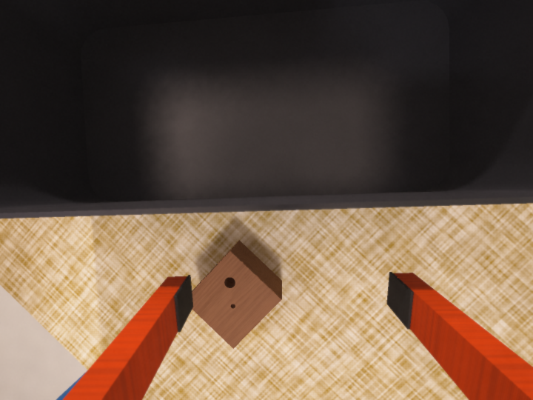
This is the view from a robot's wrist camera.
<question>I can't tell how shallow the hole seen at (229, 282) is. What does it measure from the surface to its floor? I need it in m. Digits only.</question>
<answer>0.013</answer>
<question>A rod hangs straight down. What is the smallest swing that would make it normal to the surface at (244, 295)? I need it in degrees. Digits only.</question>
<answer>0</answer>
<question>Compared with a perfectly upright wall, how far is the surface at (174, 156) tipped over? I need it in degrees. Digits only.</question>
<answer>90</answer>
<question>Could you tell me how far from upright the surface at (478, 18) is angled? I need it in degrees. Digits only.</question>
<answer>0</answer>
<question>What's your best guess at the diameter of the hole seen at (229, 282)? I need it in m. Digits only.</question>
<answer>0.010</answer>
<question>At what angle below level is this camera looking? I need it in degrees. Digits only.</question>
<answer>86</answer>
